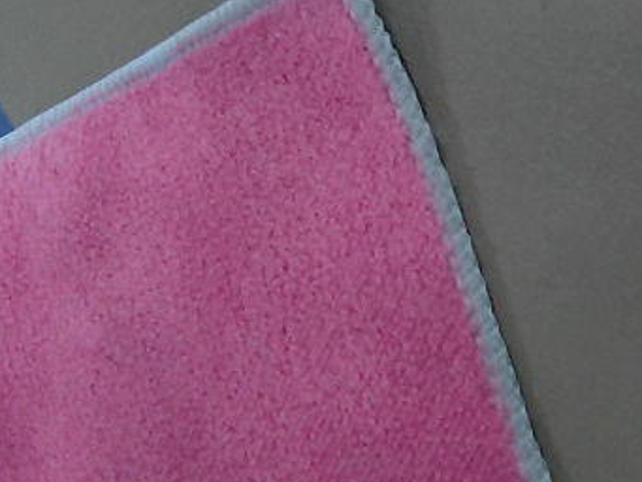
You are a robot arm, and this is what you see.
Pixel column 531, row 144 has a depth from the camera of 167 millimeters.
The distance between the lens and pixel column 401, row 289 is 181 millimeters.
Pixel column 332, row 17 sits 186 millimeters from the camera.
